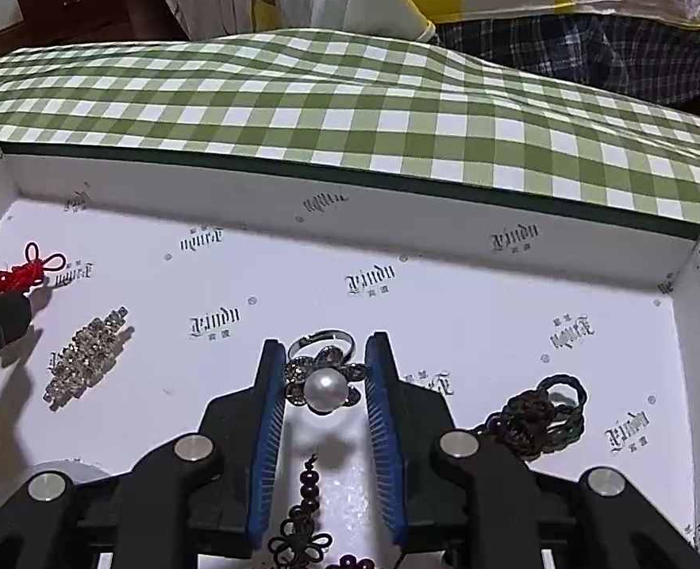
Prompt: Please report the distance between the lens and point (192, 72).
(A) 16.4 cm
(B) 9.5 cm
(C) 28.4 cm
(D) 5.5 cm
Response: C

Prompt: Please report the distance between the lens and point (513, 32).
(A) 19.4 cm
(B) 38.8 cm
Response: B

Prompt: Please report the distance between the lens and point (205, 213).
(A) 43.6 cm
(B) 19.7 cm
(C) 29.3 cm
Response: B

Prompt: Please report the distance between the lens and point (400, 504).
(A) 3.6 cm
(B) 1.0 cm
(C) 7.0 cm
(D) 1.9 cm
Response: C

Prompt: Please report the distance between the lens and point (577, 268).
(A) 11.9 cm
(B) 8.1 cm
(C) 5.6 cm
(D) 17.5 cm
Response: D

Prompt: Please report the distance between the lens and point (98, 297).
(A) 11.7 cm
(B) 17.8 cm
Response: B

